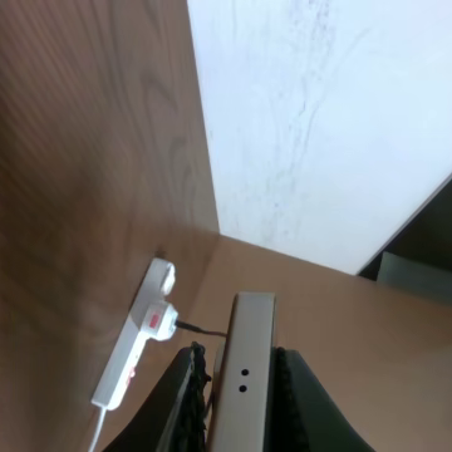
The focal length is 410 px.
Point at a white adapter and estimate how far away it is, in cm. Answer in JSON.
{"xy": [150, 324], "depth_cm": 55.0}
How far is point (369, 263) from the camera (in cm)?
94.3
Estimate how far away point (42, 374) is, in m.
0.379
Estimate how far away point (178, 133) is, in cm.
53.9
